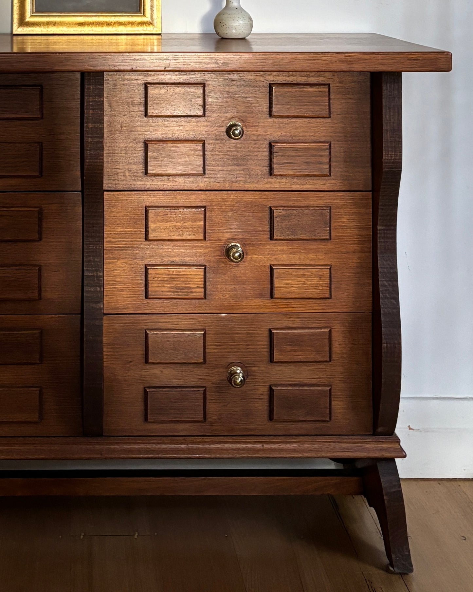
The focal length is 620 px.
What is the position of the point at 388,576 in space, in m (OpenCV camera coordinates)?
(0.30, 0.56, 1.24)

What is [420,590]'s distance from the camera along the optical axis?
120 centimetres

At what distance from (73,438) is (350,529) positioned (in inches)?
25.8

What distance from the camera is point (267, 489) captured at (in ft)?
4.35

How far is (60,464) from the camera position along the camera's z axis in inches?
65.5

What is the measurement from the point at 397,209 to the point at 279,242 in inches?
18.6

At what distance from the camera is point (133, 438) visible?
1.24 metres

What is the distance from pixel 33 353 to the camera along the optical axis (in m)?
1.23

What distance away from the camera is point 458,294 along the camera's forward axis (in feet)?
5.54

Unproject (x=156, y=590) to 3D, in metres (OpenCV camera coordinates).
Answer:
(-0.15, 0.56, 1.19)

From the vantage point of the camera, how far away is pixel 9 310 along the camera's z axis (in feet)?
4.01

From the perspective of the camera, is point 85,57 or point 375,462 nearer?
point 85,57

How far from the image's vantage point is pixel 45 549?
1321 mm

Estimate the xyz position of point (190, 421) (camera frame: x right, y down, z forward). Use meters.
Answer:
(-0.09, 0.25, 1.25)

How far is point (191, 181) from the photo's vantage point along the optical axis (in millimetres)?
1191

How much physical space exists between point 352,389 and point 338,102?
1.85ft

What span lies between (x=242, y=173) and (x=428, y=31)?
778 millimetres

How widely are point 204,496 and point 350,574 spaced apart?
1.50 ft

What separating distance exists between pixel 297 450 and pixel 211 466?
0.52 meters
